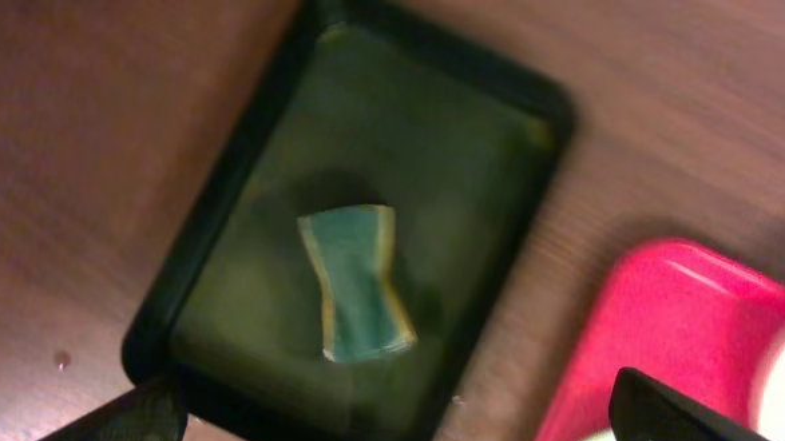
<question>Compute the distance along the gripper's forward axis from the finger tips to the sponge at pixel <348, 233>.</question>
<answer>about 169 mm</answer>
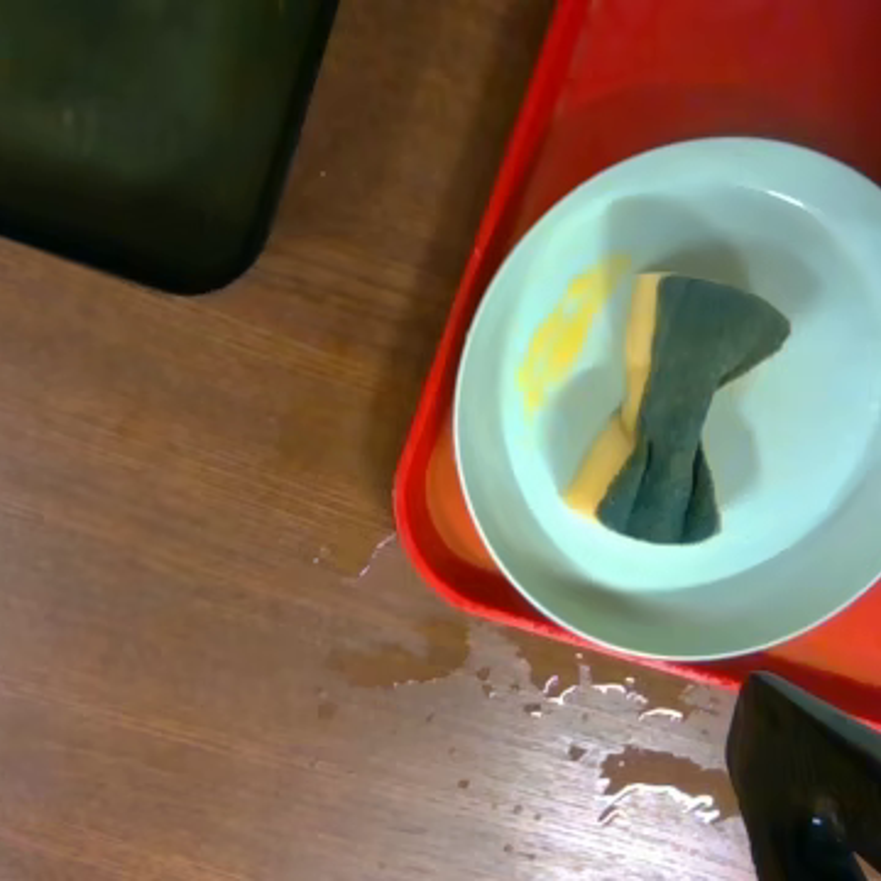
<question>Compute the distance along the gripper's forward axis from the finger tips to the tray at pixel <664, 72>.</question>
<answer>about 241 mm</answer>
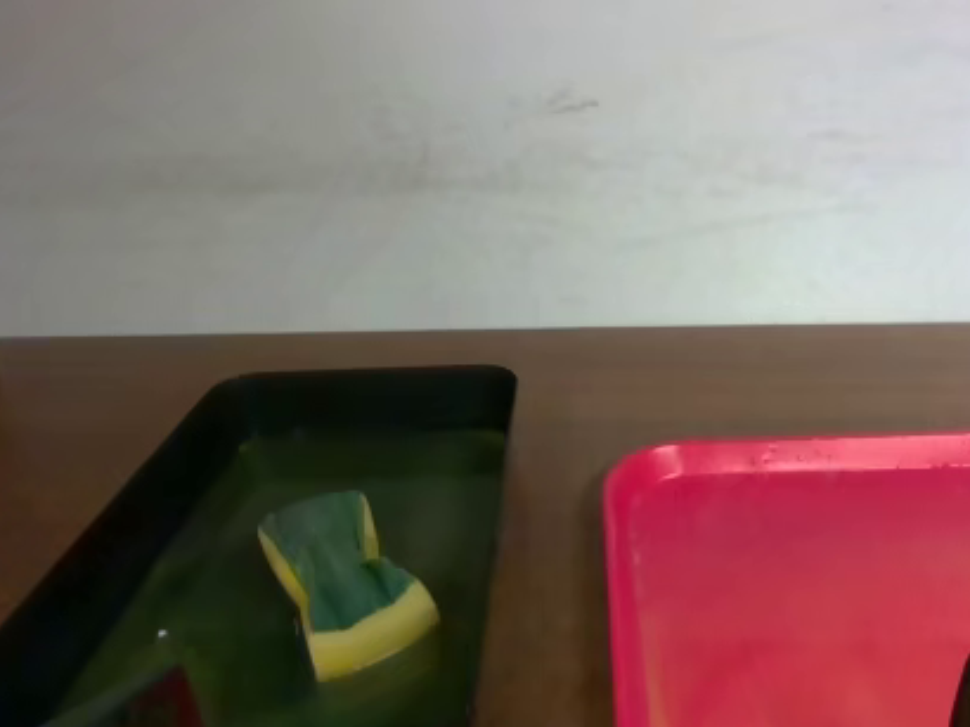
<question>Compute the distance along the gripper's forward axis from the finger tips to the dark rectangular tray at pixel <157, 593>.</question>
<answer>about 223 mm</answer>
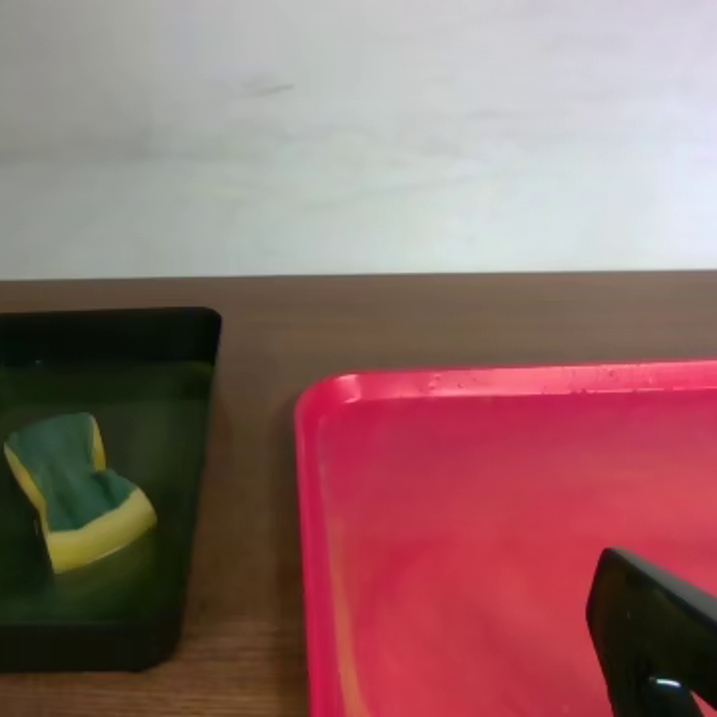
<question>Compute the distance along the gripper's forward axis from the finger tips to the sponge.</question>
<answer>about 178 mm</answer>
